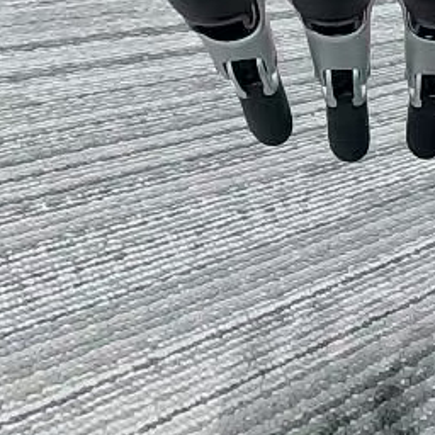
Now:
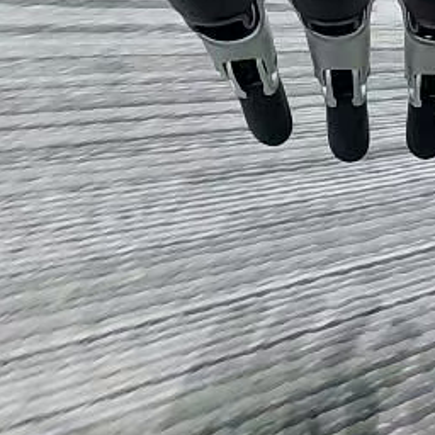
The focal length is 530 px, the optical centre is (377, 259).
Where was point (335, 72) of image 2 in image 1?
on the gripper
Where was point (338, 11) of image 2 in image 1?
on the gripper
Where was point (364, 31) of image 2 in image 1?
on the gripper
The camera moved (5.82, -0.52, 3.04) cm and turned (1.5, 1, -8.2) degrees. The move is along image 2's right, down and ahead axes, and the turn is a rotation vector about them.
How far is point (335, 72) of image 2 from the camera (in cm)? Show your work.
Match in image 1: it moves with the camera, so can't triangulate
Estimated depth: about 14.9 cm
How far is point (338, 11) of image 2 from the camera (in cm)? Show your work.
Match in image 1: it moves with the camera, so can't triangulate
Estimated depth: about 12.5 cm
